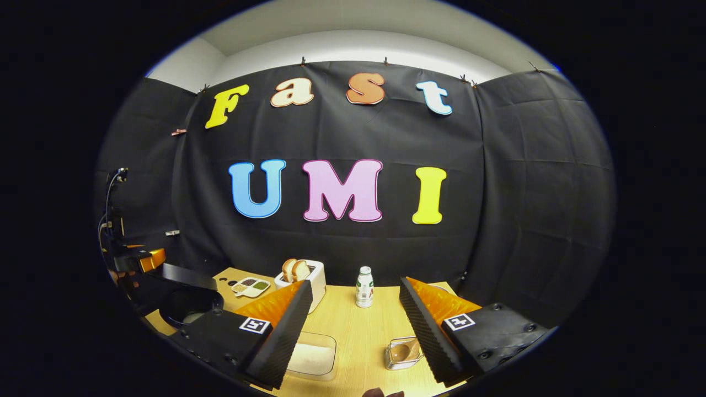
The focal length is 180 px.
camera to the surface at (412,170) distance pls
79.3 cm.
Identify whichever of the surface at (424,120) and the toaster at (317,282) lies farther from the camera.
The farther one is the surface at (424,120).
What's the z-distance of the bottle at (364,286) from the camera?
Its depth is about 53.5 cm.
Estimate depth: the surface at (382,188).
79.6 cm, roughly.
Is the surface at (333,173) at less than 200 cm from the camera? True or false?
True.
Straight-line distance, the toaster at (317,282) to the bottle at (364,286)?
Around 17.3 cm.
